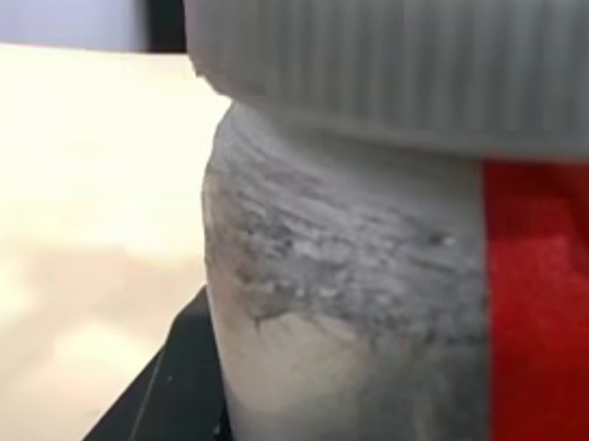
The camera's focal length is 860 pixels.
Let me check the distance from point (444,376) to point (183,387). [cm]
2.5

Tell me the distance between point (74,311) and point (296,155). [cm]
33.2

From the camera, how far is point (444,376) in cm?
5.5

